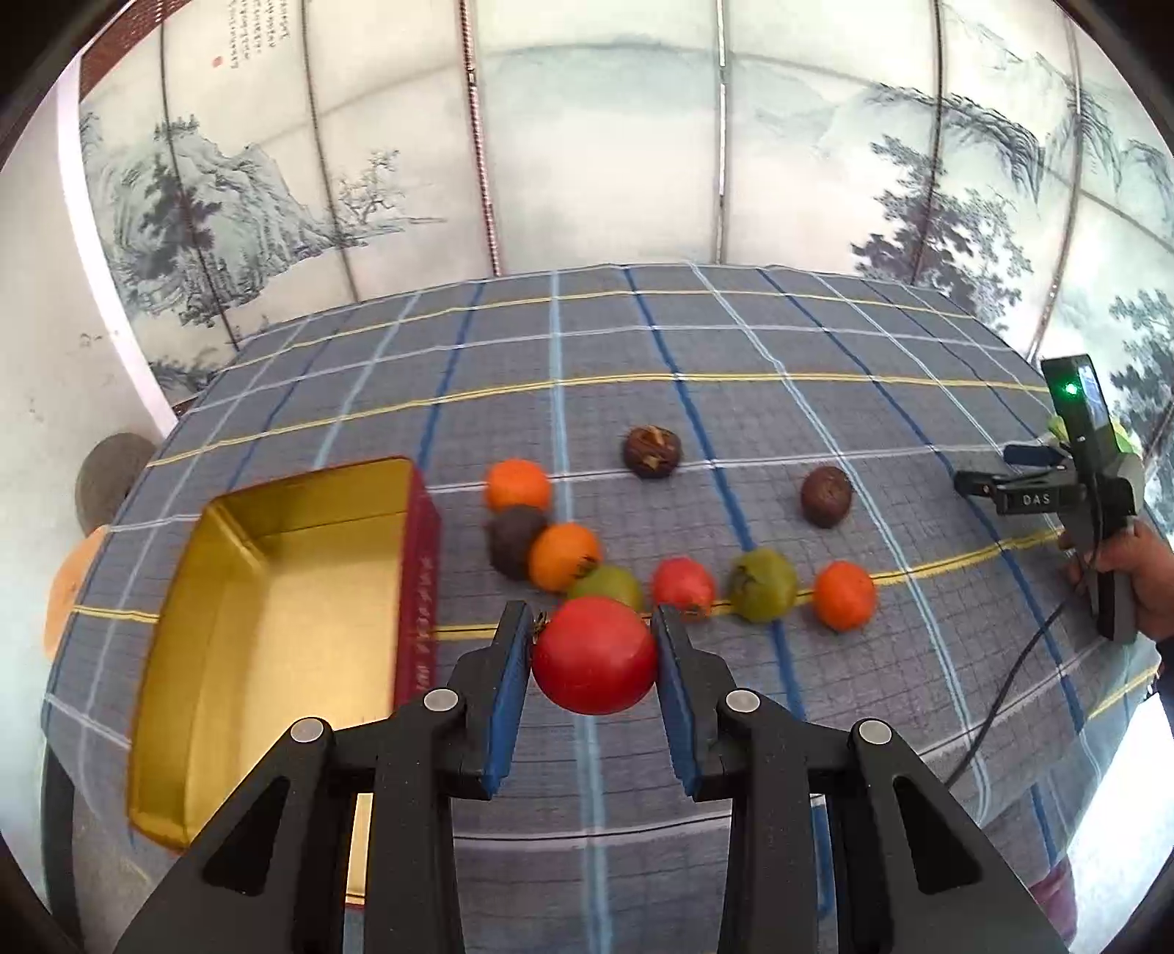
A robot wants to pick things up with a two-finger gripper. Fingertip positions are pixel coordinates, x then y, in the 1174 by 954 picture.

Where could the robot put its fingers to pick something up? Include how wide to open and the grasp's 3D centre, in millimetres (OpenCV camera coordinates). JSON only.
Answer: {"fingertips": [[726, 655], [776, 546]], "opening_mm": 76, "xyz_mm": [86, 52, 221]}

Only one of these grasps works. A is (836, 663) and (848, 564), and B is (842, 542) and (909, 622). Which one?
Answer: A

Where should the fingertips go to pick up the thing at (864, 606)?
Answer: [[803, 564], [872, 653]]

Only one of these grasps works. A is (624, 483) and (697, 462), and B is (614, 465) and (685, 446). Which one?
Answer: B

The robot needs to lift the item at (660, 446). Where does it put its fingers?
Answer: [[616, 436], [691, 483]]

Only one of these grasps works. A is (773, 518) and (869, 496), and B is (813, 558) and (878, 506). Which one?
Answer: A

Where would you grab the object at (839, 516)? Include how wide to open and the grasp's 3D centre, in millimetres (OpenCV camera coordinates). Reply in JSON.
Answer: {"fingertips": [[784, 486], [859, 522]], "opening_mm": 56, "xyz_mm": [150, 5, 264]}

